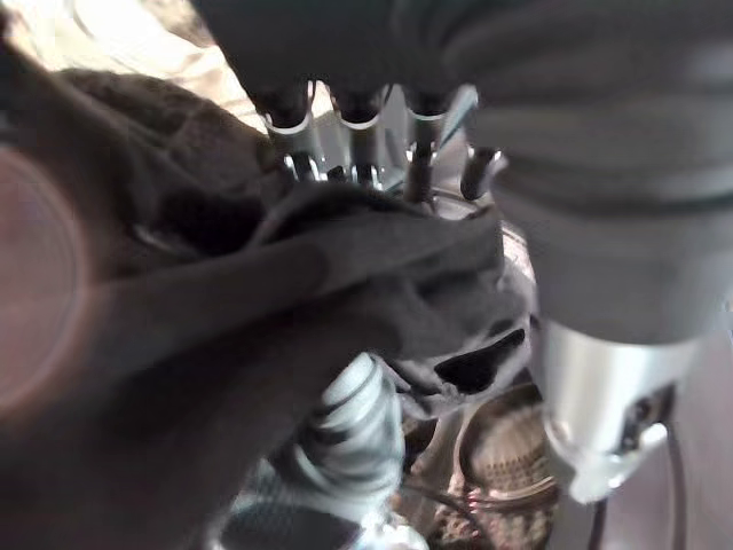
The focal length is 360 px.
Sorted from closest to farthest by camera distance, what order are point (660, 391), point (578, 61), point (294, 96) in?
point (578, 61)
point (660, 391)
point (294, 96)

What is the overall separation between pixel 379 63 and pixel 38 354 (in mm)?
79

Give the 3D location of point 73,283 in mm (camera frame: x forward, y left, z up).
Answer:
(74, 62, 2)

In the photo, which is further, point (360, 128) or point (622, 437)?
point (360, 128)

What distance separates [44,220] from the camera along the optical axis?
0.077 m

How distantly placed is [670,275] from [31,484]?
0.322ft

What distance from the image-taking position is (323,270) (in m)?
0.076

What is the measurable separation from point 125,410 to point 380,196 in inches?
2.76

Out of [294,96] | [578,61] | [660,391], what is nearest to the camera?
[578,61]

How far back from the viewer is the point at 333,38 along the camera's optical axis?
2.50 inches

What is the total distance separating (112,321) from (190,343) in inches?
0.49

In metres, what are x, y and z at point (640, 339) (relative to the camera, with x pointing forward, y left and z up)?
(0.061, -0.045, -0.007)

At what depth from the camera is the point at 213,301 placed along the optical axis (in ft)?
0.219

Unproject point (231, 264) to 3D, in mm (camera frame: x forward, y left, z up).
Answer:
(69, 28, 6)

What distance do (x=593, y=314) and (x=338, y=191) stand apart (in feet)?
0.199

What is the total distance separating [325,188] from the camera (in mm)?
87

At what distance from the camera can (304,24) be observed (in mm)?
63

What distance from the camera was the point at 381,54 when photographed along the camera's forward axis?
0.207 ft

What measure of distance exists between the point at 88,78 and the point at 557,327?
0.171m

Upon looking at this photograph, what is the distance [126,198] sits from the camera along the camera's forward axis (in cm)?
8.4

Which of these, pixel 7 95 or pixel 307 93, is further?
pixel 307 93

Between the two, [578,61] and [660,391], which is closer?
[578,61]

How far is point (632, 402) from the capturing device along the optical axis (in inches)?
2.70
